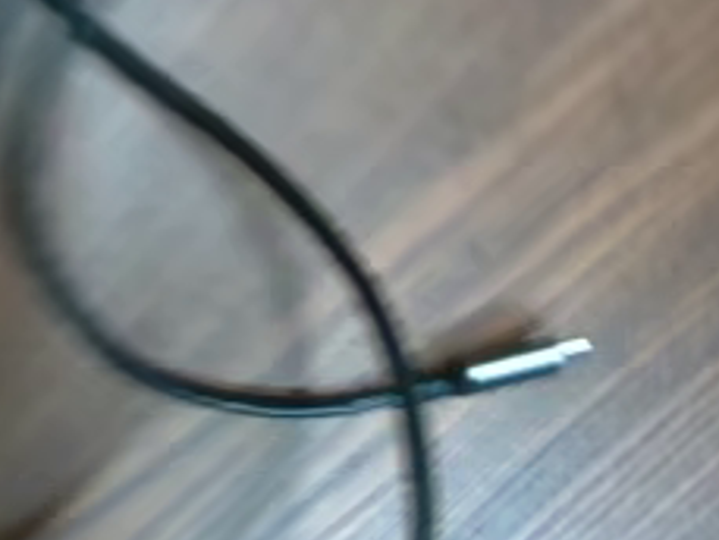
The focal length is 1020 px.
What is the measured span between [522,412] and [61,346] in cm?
11.2

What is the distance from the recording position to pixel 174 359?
0.223m

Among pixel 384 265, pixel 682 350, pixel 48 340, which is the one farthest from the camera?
pixel 682 350

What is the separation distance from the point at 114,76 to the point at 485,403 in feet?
0.380

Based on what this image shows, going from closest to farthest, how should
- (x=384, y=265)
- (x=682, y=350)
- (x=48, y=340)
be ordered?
(x=48, y=340)
(x=384, y=265)
(x=682, y=350)

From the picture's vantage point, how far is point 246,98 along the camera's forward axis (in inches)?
8.66

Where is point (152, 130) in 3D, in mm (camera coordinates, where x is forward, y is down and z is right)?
(214, -30, -44)

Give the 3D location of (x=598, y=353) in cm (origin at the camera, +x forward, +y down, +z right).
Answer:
(26.0, 2.1, 5.6)

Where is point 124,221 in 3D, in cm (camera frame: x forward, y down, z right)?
(21.4, -1.0, -5.0)

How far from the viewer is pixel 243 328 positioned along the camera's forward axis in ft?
0.747

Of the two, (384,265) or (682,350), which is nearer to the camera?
(384,265)

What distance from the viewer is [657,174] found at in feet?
0.845

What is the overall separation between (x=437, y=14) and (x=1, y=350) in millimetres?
120

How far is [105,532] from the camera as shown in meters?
0.223

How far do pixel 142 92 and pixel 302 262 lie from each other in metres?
0.051

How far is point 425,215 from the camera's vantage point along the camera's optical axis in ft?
0.783

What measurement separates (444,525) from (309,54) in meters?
0.117

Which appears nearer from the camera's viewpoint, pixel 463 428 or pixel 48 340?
pixel 48 340

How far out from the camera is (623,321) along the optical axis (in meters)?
0.261

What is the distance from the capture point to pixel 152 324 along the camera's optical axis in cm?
22.0

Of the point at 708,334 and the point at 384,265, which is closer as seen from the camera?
the point at 384,265

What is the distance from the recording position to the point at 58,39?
0.204 m
